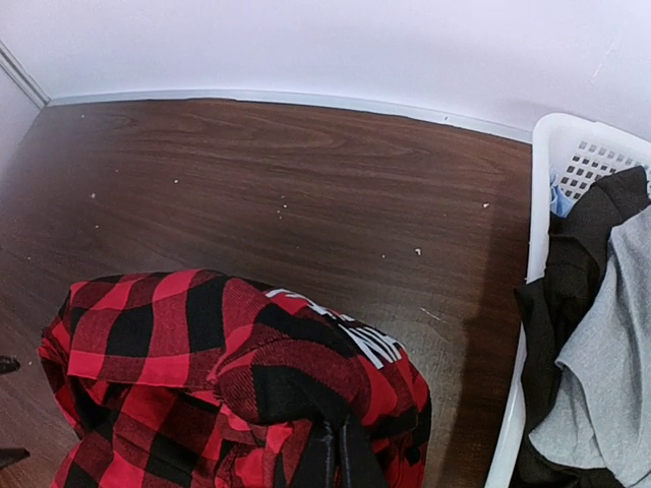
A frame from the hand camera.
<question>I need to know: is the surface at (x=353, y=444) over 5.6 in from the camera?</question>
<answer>No.</answer>
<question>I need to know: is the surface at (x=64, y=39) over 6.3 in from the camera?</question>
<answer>Yes.</answer>
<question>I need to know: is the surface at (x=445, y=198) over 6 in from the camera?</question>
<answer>Yes.</answer>
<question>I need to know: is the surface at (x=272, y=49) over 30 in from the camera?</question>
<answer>No.</answer>
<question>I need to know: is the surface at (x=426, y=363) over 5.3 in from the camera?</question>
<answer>Yes.</answer>
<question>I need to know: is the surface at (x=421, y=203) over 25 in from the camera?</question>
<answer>No.</answer>
